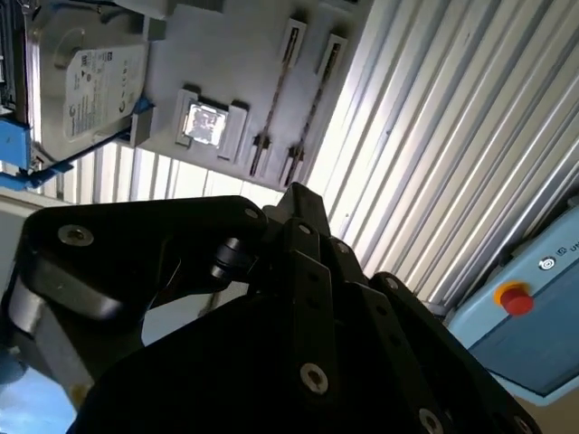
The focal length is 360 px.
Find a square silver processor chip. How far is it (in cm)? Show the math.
Position in the image: (205, 121)
Opposite edges: (186, 118), (223, 130)
Size in the image = sqrt((223 - 186)**2 + (130 - 118)**2) = 39 px
Real size ~ 3.7 cm
Distance from the camera = focal length * real size / size in the image = 360 * 3.7 / 39 = 34.2 cm
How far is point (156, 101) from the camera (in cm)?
33.8
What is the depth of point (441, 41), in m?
0.312
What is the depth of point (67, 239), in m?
0.074
